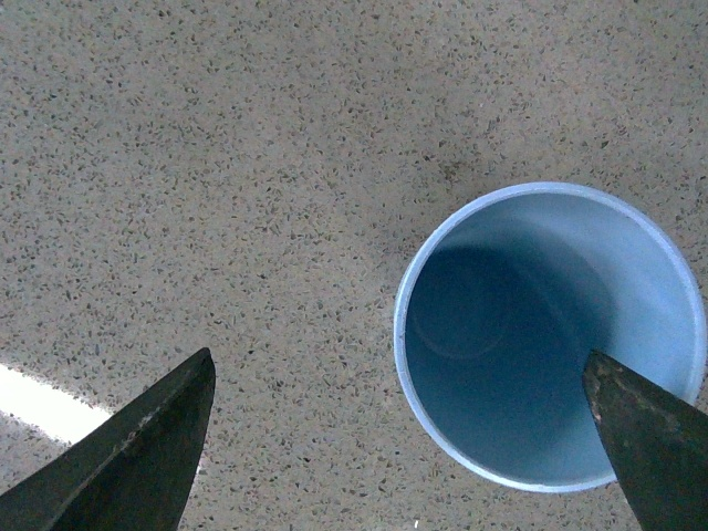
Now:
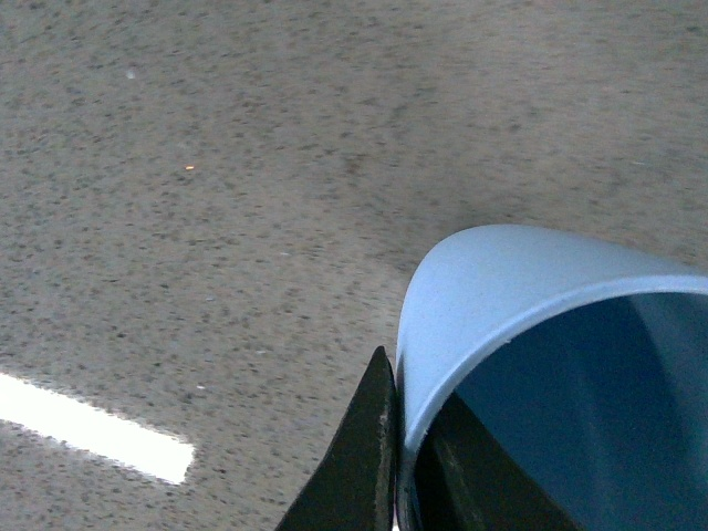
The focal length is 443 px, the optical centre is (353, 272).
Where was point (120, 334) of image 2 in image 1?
[216, 320]
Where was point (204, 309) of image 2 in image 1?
[299, 300]
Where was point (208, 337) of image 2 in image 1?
[302, 328]
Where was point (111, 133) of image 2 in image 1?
[222, 130]
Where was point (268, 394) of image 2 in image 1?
[356, 387]
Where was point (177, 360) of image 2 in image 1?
[270, 348]
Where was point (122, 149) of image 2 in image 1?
[231, 146]
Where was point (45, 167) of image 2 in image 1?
[159, 159]
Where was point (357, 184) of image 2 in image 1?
[452, 189]
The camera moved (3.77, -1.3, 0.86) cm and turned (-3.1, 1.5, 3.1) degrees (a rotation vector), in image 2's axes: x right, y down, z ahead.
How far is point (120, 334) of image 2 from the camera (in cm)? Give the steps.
Same point in image 1: (216, 320)
Lens distortion: small
Without the rotation = (216, 320) rotated by (3.1, -1.5, -3.1) degrees = (206, 304)
Parallax in x = 206 - 120 = 86 px
Pixels from centre = 206 - 353 = -147 px
Depth = (focal length × move right - pixels from centre × move ahead) / parallax = (443 × 3.77 - (-147) × 0.86) / 86 = (1670.11 - (-126.42)) / 86 = 1796.53 / 86 = 20.9 cm
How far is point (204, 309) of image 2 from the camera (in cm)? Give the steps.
Same point in image 1: (299, 300)
Lens distortion: small
Without the rotation = (299, 300) rotated by (3.1, -1.5, -3.1) degrees = (288, 279)
Parallax in x = 288 - 204 = 84 px
Pixels from centre = 288 - 353 = -65 px
Depth = (focal length × move right - pixels from centre × move ahead) / parallax = (443 × 3.77 - (-65) × 0.86) / 84 = (1670.11 - (-55.9)) / 84 = 1726.01 / 84 = 20.5 cm
